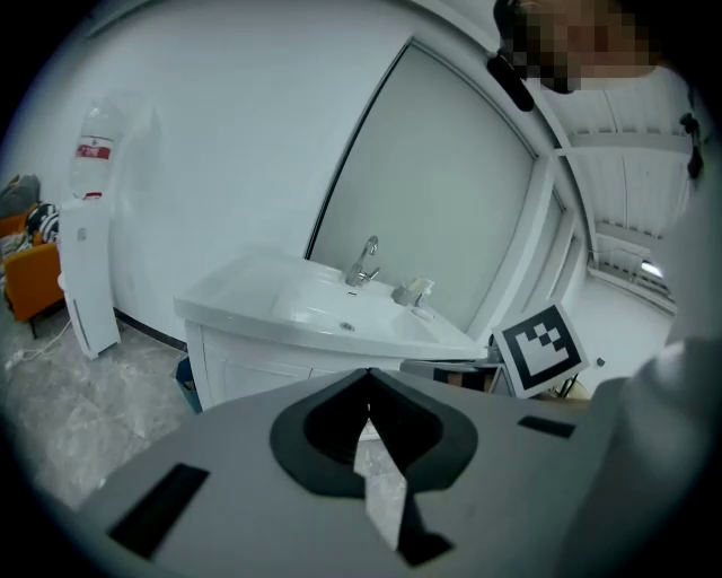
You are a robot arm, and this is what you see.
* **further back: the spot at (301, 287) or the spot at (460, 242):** The spot at (460, 242).
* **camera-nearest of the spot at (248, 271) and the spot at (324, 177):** The spot at (248, 271).
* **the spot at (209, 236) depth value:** 612 mm.
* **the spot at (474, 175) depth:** 968 mm.
